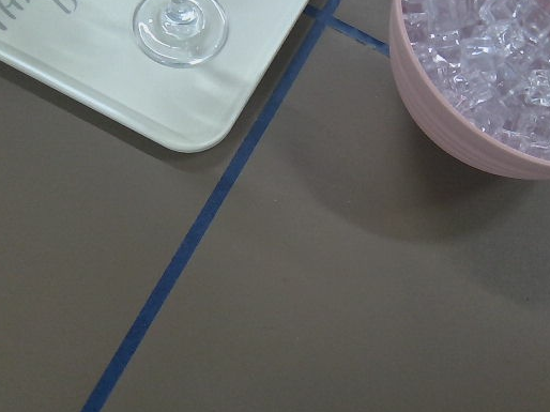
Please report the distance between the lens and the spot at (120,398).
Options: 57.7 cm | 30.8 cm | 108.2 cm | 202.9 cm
30.8 cm
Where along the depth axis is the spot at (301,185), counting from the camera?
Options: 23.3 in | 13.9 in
13.9 in
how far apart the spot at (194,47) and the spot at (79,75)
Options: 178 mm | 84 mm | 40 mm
84 mm
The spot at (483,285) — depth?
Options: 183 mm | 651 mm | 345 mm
345 mm
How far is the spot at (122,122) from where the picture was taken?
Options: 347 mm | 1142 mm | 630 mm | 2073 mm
347 mm
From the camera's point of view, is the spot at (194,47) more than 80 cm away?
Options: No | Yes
No
